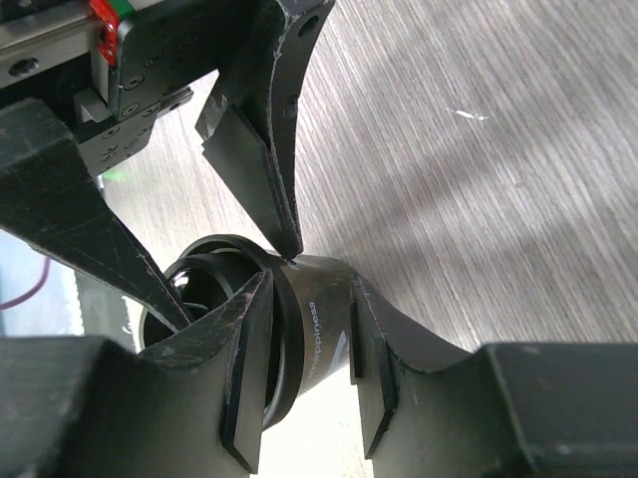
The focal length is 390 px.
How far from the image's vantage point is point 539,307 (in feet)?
0.590

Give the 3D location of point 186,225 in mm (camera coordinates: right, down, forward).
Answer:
(-118, -11, 345)

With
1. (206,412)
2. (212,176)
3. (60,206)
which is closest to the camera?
(206,412)

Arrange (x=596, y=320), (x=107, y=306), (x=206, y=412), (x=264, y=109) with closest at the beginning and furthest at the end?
1. (x=206, y=412)
2. (x=264, y=109)
3. (x=596, y=320)
4. (x=107, y=306)

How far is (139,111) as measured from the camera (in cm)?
12.3

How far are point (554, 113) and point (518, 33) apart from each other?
0.144 ft

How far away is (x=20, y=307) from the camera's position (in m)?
0.604

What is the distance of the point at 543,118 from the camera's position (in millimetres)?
179

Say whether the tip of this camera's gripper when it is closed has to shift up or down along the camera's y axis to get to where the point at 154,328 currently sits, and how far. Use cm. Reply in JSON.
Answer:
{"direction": "down", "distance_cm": 2.3}

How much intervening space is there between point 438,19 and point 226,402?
21.9cm

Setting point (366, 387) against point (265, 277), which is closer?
point (366, 387)

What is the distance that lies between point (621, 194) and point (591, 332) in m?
0.060

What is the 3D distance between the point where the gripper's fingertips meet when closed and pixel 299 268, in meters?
0.030

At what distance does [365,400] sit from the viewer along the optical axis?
0.334 feet

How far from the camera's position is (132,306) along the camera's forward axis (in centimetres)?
40.3

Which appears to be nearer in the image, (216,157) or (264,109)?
(264,109)

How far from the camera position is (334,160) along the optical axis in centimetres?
25.1

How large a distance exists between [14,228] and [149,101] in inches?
2.31

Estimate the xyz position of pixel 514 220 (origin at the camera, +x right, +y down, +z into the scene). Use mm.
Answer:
(93, -9, 186)

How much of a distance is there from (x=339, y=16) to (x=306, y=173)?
0.336 feet

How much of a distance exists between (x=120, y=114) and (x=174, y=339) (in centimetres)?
7.3

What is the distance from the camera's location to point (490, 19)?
194 mm

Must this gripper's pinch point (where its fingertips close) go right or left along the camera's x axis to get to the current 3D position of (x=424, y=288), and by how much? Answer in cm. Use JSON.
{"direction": "right", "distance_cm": 5.9}

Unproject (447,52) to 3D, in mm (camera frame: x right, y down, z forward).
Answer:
(67, -99, 207)

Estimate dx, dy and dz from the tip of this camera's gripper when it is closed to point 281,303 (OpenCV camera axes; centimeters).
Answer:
(-1.2, 0.6, -0.3)

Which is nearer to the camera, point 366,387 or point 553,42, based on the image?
point 366,387

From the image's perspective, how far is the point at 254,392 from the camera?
9.7cm
